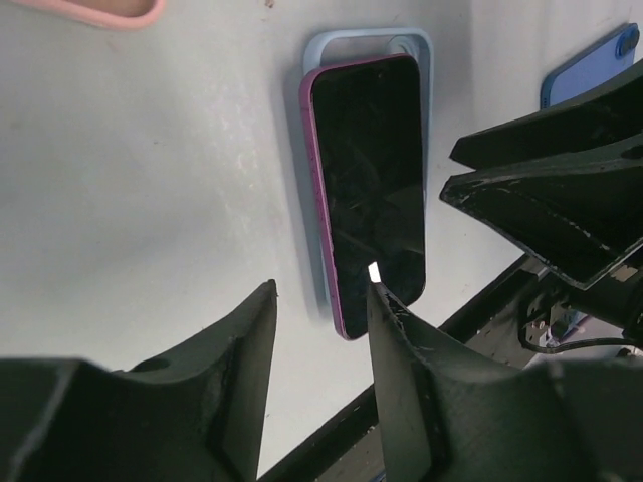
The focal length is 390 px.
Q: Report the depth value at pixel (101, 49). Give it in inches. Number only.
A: 5.2
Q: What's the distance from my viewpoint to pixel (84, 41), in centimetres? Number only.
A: 13.0
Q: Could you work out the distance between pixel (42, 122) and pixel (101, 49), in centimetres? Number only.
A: 3.2
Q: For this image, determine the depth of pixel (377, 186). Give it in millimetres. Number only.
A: 210
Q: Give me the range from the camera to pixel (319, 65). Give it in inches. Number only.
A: 7.1
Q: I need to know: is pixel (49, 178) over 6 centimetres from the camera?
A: yes
